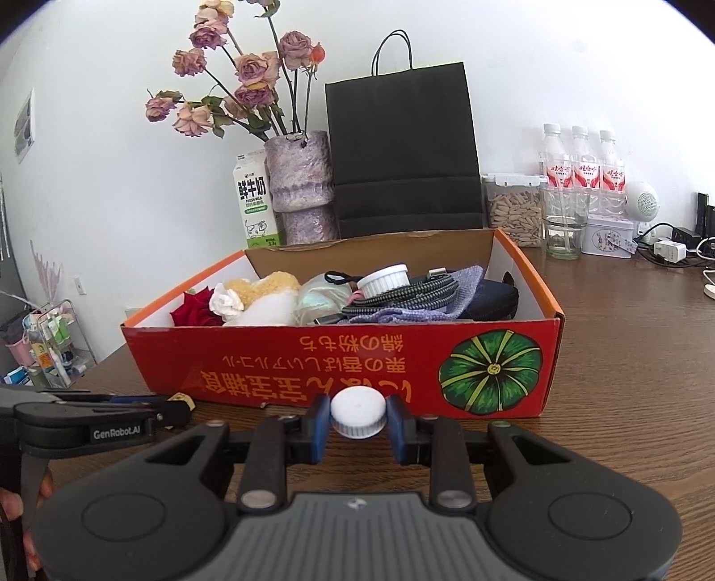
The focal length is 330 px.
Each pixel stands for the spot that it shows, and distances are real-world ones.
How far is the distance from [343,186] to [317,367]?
445 mm

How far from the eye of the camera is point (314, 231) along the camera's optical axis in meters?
0.620

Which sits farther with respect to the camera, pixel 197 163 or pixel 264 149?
pixel 197 163

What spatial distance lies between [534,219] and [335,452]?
19.56 inches

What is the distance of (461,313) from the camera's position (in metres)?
0.213

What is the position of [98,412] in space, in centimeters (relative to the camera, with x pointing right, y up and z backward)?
(-12.7, -4.4, -12.2)

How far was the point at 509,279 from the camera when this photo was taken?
0.895 ft

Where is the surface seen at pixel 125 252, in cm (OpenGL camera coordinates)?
(-81.8, 24.8, -94.1)

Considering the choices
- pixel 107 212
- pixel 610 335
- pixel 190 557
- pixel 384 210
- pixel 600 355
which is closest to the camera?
pixel 190 557

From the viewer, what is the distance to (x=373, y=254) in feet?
1.282

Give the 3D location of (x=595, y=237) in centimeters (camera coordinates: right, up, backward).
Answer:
(39.4, 14.2, -43.6)

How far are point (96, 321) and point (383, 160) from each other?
1468 mm

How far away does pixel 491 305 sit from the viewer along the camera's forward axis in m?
0.229

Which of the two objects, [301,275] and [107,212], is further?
[107,212]

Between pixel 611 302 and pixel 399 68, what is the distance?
543 millimetres

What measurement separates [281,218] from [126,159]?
2.157ft

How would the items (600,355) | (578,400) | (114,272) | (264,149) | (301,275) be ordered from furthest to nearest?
(114,272)
(264,149)
(301,275)
(600,355)
(578,400)

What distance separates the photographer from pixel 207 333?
0.202 metres

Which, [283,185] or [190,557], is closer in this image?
[190,557]

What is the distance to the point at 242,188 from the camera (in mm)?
616

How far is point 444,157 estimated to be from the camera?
0.478 metres

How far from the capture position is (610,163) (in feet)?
1.429

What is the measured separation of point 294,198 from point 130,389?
1.431 ft
